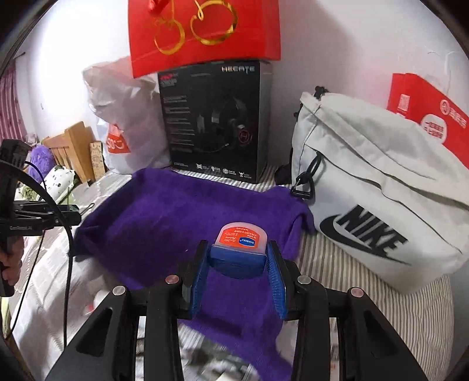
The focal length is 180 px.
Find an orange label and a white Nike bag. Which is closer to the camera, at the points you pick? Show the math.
Orange label: at (236, 236), depth ≈ 11.2 cm
White Nike bag: at (390, 196), depth ≈ 15.2 cm
Comparison: 11.2 < 15.2
Answer: orange label
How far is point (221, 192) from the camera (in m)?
0.30
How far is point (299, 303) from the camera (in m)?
0.07
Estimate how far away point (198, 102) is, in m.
0.29
